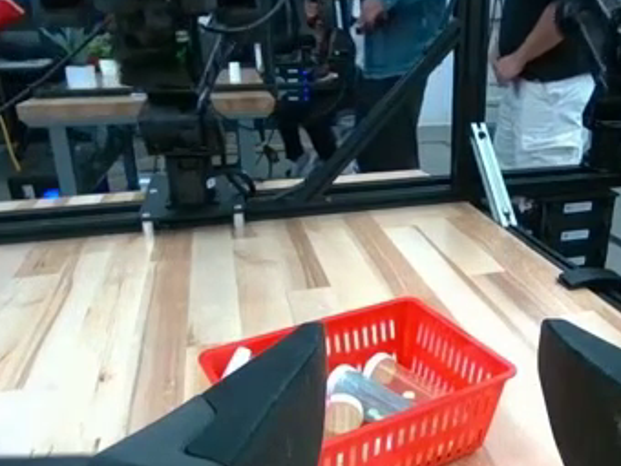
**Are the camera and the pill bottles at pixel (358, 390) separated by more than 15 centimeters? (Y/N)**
Y

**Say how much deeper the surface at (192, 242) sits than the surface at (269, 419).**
62.5 centimeters

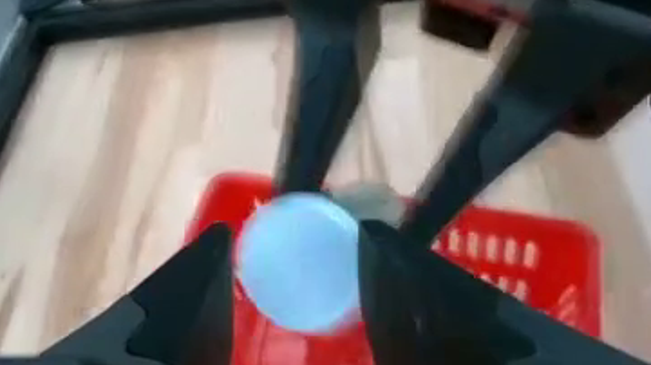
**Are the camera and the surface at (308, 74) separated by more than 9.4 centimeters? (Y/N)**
Y

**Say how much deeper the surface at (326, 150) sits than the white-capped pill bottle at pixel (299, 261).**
2.8 centimeters

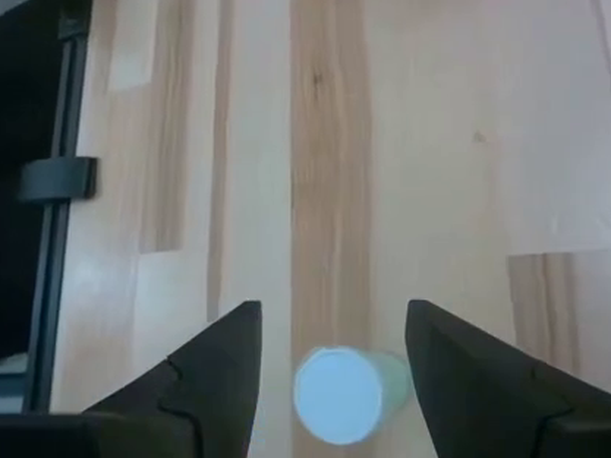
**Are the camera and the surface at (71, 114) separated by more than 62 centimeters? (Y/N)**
N

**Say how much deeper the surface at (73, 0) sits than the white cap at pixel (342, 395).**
15.5 centimeters

